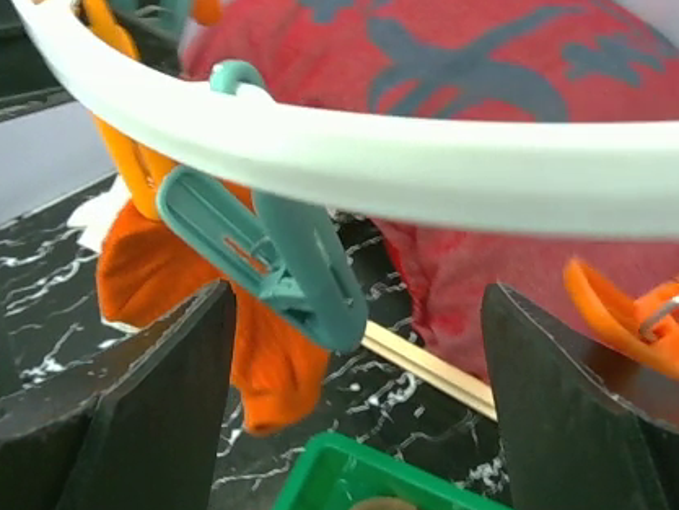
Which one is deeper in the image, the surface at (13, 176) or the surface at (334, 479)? Ranking the surface at (334, 479) and the surface at (13, 176) by depth, the farther comes out as the surface at (13, 176).
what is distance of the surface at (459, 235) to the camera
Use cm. The surface at (459, 235) appears at a camera distance of 49.3 cm.
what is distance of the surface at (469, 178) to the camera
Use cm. The surface at (469, 178) has a depth from the camera of 8.6 cm.
